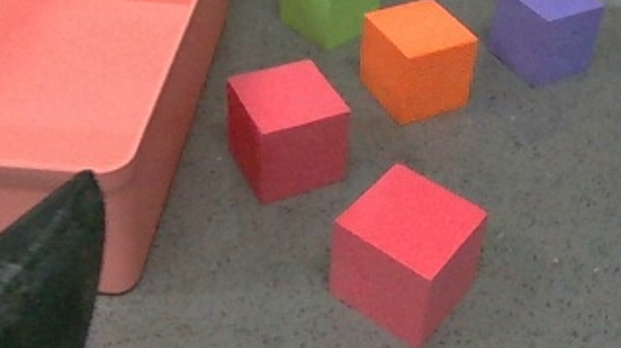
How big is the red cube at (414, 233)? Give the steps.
Real size ≈ 8.0 cm
Edge pixels: (363, 313), (445, 188)
Apparent size = √((445 − 363)² + (313 − 188)²) = 149 px
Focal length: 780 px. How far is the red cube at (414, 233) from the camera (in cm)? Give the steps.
Distance = focal length × real size ÷ apparent size = 780 × 8.0 ÷ 149 = 41.9 cm
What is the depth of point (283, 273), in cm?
44.4
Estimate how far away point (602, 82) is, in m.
0.624
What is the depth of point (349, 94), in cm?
59.1
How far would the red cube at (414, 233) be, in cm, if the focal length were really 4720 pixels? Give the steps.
Distance = focal length × real size ÷ apparent size = 4720 × 8.0 ÷ 149 = 253.4 cm
